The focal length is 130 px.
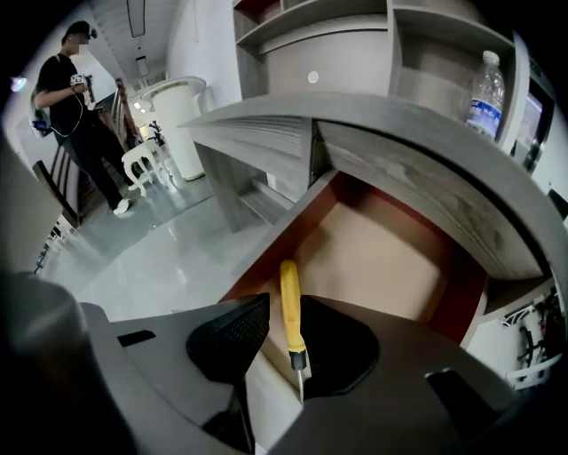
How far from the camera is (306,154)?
111 mm

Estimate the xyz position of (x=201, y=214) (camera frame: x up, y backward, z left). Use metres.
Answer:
(0.088, -0.735, 0.507)

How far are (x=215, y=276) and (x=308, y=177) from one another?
0.79 meters

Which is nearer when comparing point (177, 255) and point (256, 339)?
point (256, 339)

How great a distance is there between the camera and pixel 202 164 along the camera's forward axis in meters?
0.54

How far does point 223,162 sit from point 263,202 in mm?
292

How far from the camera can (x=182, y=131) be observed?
0.66m

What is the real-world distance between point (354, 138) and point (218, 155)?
2.195 ft

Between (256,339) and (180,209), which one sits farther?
(180,209)

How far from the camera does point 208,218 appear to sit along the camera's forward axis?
2.565ft

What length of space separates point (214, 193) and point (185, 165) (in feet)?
1.62

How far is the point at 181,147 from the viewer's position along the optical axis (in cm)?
71.8

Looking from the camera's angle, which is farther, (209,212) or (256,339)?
(209,212)

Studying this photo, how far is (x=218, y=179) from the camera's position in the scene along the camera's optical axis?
630 mm

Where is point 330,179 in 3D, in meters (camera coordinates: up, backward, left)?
(0.047, -0.120, -0.044)

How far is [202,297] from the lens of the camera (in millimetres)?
627

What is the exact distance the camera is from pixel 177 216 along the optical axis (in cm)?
64.9

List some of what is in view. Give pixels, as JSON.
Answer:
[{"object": "drawer", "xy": [382, 258]}, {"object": "white chair", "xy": [140, 151]}, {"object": "screwdriver", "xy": [290, 290]}, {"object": "water bottle", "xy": [485, 88]}, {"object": "person", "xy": [76, 97]}]
